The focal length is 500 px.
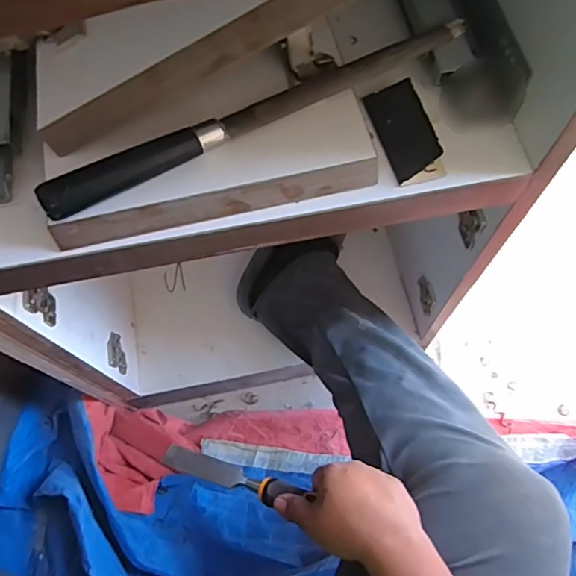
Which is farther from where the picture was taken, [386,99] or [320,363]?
[320,363]

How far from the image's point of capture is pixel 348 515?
1.335ft

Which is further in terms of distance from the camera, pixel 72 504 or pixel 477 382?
pixel 477 382

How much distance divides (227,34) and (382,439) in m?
0.389

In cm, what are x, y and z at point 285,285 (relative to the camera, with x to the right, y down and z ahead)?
(-0.3, -0.3, 68.7)

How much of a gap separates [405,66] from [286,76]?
0.091 metres

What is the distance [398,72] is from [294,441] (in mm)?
544

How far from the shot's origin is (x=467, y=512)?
0.423 metres

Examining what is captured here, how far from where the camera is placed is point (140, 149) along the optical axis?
1.118 ft

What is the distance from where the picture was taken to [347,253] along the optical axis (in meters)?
0.838

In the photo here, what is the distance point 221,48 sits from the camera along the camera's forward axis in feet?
1.012

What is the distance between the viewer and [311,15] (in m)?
0.297

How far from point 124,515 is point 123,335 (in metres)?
0.243

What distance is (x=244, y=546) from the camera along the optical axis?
64.5cm

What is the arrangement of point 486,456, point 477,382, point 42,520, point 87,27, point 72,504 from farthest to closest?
point 477,382, point 42,520, point 72,504, point 486,456, point 87,27

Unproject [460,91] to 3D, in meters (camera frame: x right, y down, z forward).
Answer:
(0.135, -0.154, 0.391)

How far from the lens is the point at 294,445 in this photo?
750mm

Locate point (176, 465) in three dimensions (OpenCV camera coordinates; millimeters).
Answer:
(-130, 207, 588)

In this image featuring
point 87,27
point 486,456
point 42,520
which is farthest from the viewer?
point 42,520

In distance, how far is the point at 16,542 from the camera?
66.7cm

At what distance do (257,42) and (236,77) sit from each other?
0.073 meters

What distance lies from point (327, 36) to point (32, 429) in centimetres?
64.1
